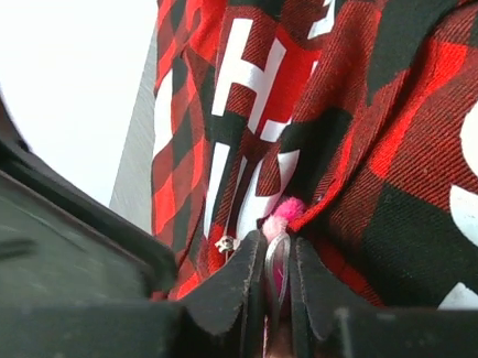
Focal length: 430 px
Q: Is the garment near column 443, row 102 within a radius of 20 centimeters around the gripper fingertips?
A: Yes
